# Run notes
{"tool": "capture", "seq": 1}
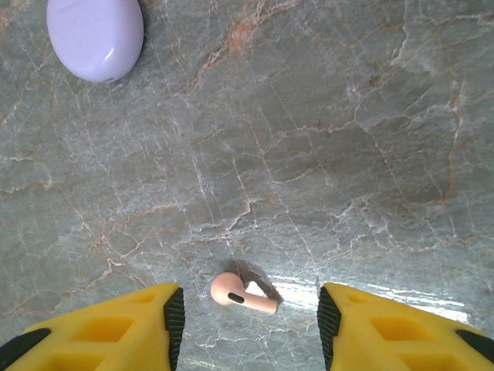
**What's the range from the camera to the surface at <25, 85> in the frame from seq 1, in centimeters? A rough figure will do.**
19 centimetres

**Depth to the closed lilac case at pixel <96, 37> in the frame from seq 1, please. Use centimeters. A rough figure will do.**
13 centimetres

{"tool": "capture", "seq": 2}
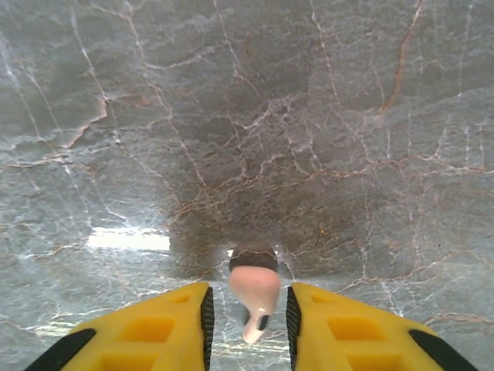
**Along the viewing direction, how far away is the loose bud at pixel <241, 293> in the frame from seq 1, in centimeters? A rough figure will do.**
14 centimetres

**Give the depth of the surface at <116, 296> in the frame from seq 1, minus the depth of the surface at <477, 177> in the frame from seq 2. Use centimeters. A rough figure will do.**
10 centimetres

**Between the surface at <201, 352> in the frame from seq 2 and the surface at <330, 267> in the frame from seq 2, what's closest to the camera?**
the surface at <201, 352> in the frame from seq 2

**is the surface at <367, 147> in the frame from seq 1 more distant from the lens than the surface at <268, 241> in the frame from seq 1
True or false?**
false

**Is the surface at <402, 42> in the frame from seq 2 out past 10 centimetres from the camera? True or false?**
false

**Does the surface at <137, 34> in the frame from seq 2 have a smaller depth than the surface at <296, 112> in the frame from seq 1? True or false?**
true

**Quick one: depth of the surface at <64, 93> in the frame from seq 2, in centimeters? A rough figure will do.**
8 centimetres

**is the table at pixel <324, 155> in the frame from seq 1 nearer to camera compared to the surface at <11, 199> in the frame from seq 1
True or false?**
true

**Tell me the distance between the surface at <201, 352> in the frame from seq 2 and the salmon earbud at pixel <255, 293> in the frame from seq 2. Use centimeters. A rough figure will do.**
2 centimetres

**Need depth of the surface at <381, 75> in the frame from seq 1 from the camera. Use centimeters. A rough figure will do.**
11 centimetres

